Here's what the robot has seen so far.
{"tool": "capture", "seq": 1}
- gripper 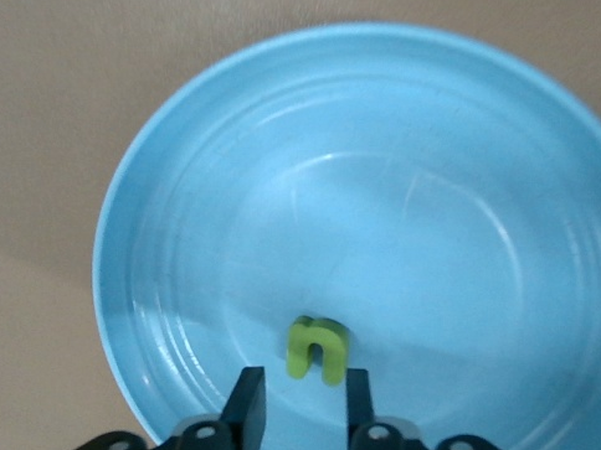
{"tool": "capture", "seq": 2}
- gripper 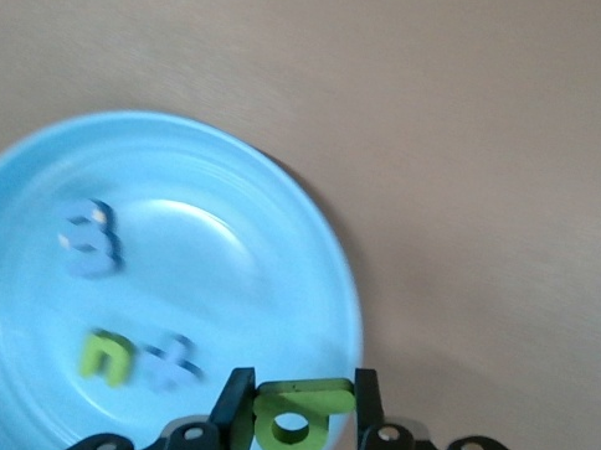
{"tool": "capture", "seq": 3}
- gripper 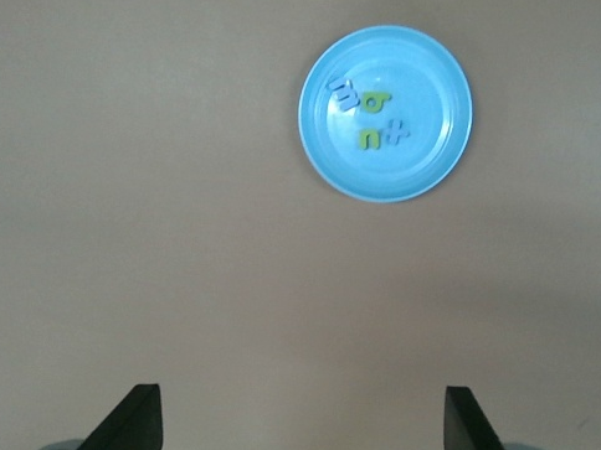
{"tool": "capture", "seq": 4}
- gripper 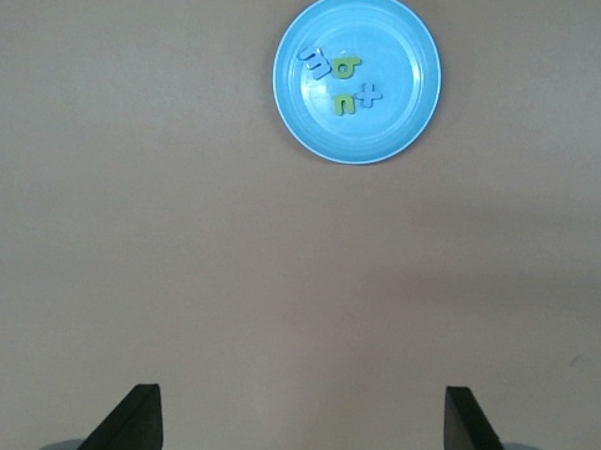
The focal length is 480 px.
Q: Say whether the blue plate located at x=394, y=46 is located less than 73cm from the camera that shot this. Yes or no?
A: Yes
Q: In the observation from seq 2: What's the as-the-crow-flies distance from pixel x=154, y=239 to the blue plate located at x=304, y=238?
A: I'd say 7.5cm.
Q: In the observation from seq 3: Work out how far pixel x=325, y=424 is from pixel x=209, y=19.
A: The distance is about 54.7cm.
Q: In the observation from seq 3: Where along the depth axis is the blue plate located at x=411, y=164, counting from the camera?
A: It's 57.2cm away.
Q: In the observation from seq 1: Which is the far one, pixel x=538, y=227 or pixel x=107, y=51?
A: Pixel x=107, y=51 is further.
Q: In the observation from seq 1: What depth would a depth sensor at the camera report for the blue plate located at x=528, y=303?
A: That's 16.9cm.
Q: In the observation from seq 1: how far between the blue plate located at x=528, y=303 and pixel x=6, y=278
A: They're about 22.3cm apart.
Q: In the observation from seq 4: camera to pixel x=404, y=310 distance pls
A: Roughly 64.1cm.
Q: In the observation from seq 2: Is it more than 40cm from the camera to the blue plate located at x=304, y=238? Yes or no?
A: No
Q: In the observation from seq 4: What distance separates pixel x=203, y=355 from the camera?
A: Estimated at 67.8cm.
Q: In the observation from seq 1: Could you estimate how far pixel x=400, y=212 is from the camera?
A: Estimated at 17.2cm.
